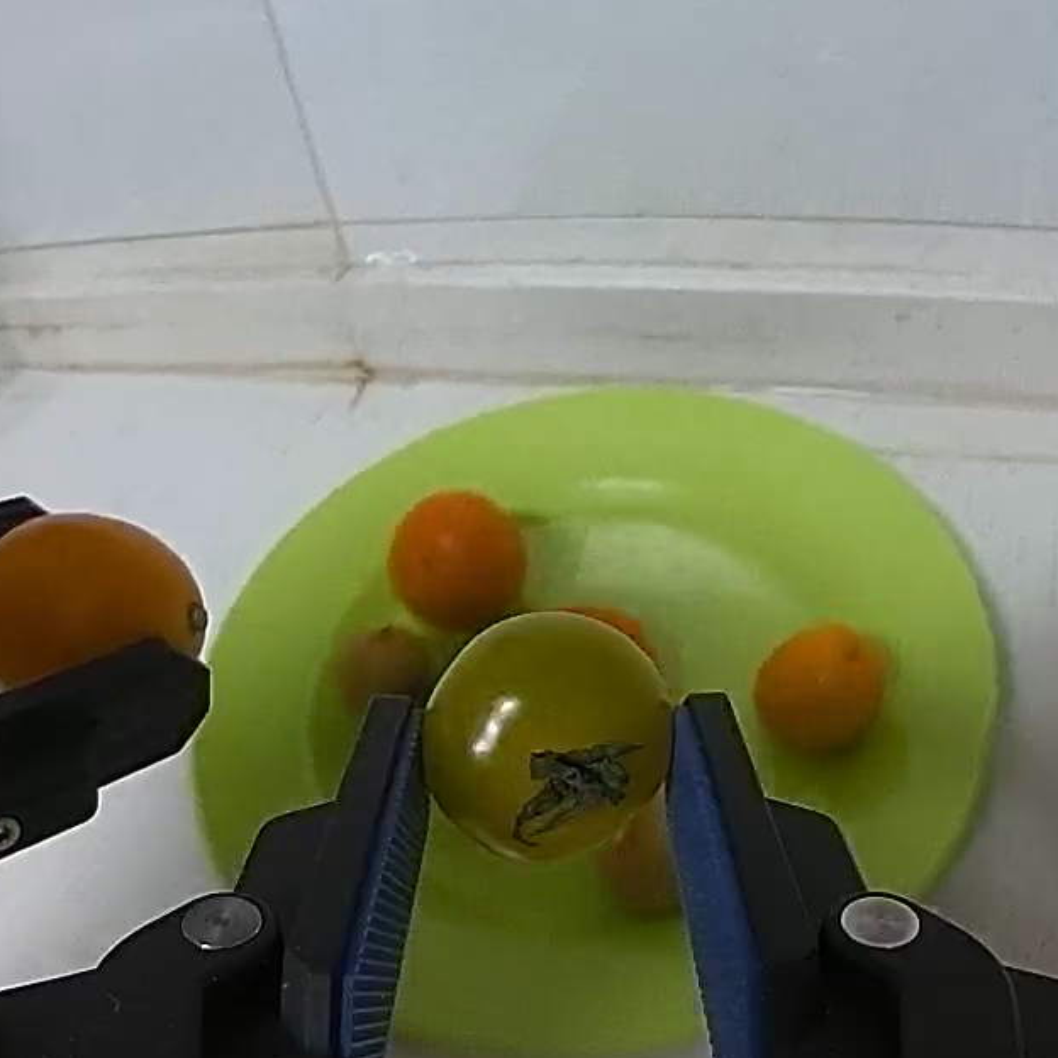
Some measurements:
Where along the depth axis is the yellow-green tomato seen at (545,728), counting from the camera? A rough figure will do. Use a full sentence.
The yellow-green tomato seen at (545,728) is at a depth of 11cm.
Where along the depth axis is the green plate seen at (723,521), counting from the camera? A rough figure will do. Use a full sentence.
The green plate seen at (723,521) is at a depth of 31cm.
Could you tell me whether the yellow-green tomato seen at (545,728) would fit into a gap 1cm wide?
No
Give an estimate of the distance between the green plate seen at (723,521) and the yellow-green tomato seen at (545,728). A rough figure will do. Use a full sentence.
The segment joining the green plate seen at (723,521) and the yellow-green tomato seen at (545,728) has a length of 21cm.
